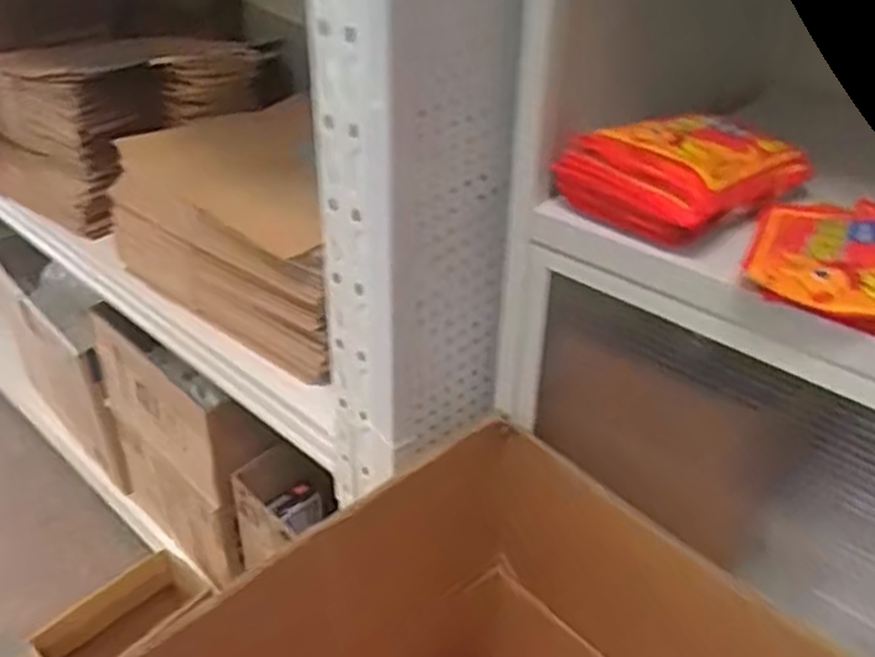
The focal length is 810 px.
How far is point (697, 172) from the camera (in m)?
0.534
